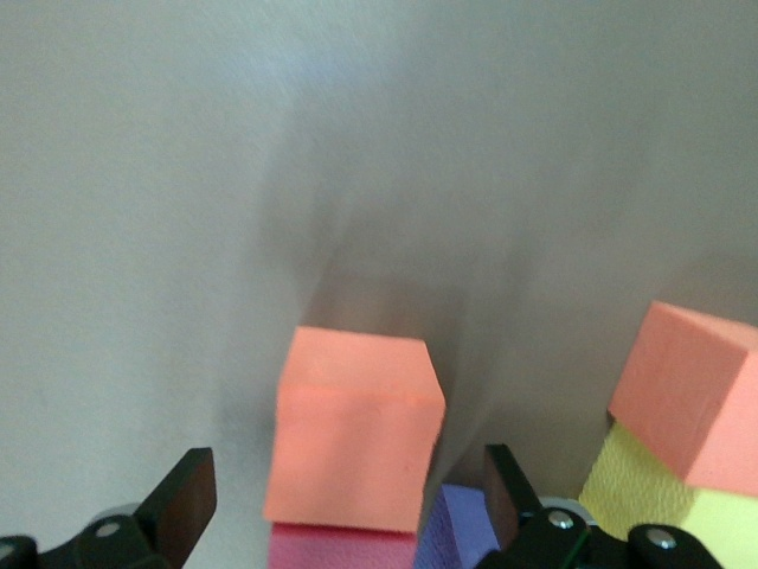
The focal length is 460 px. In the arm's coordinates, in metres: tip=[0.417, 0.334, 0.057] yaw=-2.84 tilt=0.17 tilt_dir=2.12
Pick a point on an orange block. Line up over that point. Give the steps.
Orange block: pixel (359, 400)
Going straight down, the gripper lands at: (351, 451)
Error right in the image ≈ 0.003 m
Error up in the image ≈ 0.021 m
Image right, in the arm's axes = (cos(yaw), sin(yaw)) = (cos(-2.84), sin(-2.84)) = (-0.955, -0.297)
Image up, in the arm's axes = (-sin(yaw), cos(yaw)) = (0.297, -0.955)
Move = error right · image right + error up · image up = 0.003 · (-0.955, -0.297) + 0.021 · (0.297, -0.955) = (0.003, -0.021) m
New position = tip + move = (0.417, 0.334) + (0.003, -0.021) = (0.420, 0.313) m
Distance to move = √(0.003² + (-0.021)²) = 0.021 m
Lined up already (within 0.02 m)? 0.021 ≥ 0.02, so no
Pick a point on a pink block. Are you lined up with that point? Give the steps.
Pink block: pixel (299, 545)
Going straight down, the gripper lands at: (351, 451)
Error right in the image ≈ -0.021 m
Error up in the image ≈ -0.042 m
Image right, in the arm's axes = (cos(yaw), sin(yaw)) = (cos(-2.84), sin(-2.84)) = (-0.955, -0.297)
Image up, in the arm's axes = (-sin(yaw), cos(yaw)) = (0.297, -0.955)
Move = error right · image right + error up · image up = -0.021 · (-0.955, -0.297) + (-0.042) · (0.297, -0.955) = (0.008, 0.046) m
New position = tip + move = (0.417, 0.334) + (0.008, 0.046) = (0.425, 0.380) m
Distance to move = √(0.008² + 0.046²) = 0.047 m
Lined up (within 0.02 m)? 0.047 ≥ 0.02, so no
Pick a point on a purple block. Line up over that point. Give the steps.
Purple block: pixel (458, 536)
Going straight down, the gripper lands at: (351, 451)
Error right in the image ≈ 0.049 m
Error up in the image ≈ -0.072 m
Image right, in the arm's axes = (cos(yaw), sin(yaw)) = (cos(-2.84), sin(-2.84)) = (-0.955, -0.297)
Image up, in the arm's axes = (-sin(yaw), cos(yaw)) = (0.297, -0.955)
Move = error right · image right + error up · image up = 0.049 · (-0.955, -0.297) + (-0.072) · (0.297, -0.955) = (-0.068, 0.054) m
New position = tip + move = (0.417, 0.334) + (-0.068, 0.054) = (0.349, 0.388) m
Distance to move = √((-0.068)² + 0.054²) = 0.087 m
Lined up already (within 0.02 m)? 0.087 ≥ 0.02, so no
